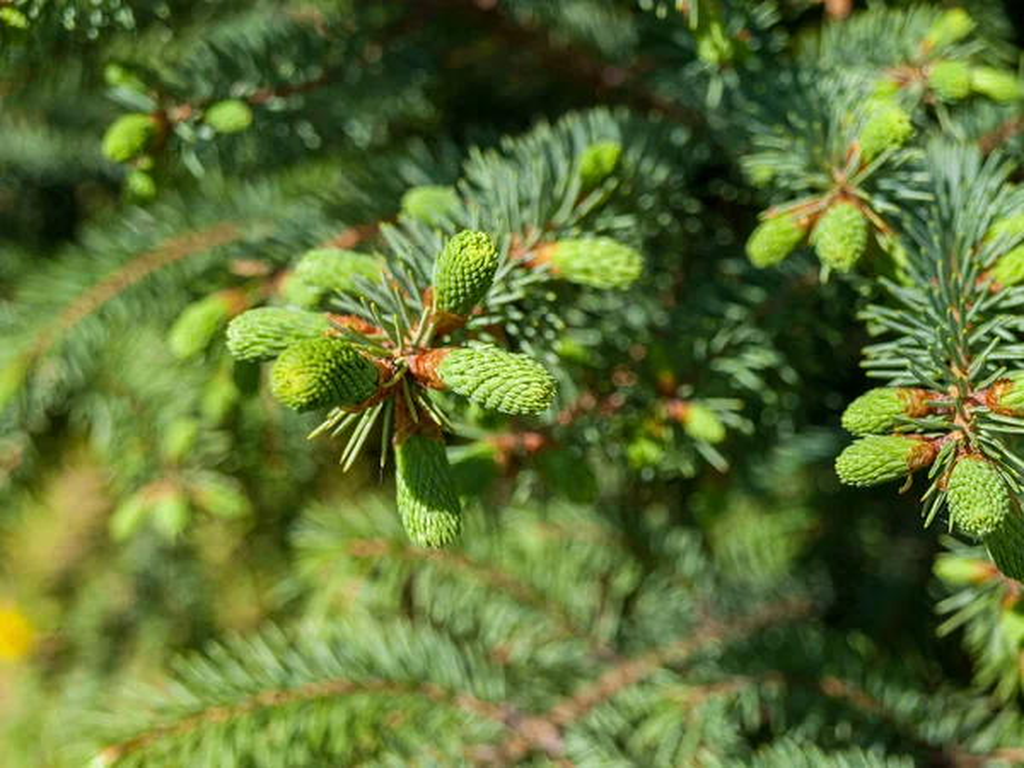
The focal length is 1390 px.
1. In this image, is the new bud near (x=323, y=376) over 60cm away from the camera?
no
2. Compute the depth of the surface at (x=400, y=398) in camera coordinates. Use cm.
26.9cm
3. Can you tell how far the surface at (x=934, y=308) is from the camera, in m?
0.286m
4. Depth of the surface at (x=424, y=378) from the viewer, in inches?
10.4in
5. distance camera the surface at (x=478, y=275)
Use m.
0.261m
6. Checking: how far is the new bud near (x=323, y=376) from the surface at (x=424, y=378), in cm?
2.9cm
